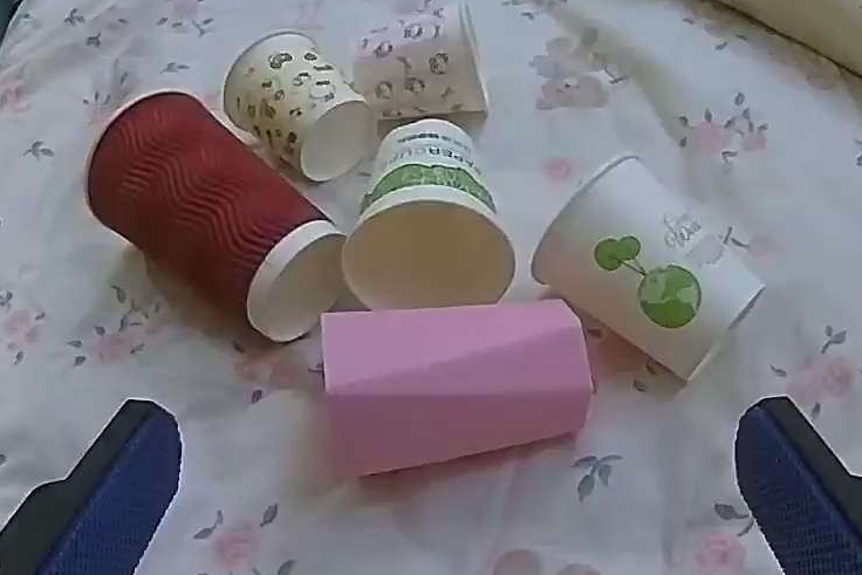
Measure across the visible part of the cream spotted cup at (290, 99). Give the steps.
True span ≈ 9.2 cm
Edge pixels: (243, 52), (357, 166)
Span in pixels = √((357 - 243)² + (166 - 52)²) = 161 px
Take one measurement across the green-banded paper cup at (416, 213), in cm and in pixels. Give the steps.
True span ≈ 5.6 cm
Edge pixels: (357, 217), (496, 208)
Span in pixels = √((496 - 357)² + (217 - 208)²) = 139 px
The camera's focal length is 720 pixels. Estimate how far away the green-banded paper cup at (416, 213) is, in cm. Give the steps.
Depth = focal length × true span / span in pixels = 720 × 5.6 / 139 = 29.0 cm
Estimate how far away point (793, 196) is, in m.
0.337
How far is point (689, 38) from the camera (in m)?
0.436
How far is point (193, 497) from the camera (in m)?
0.275
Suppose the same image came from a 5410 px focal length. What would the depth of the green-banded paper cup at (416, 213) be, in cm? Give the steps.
Depth = focal length × true span / span in pixels = 5410 × 5.6 / 139 = 218.0 cm
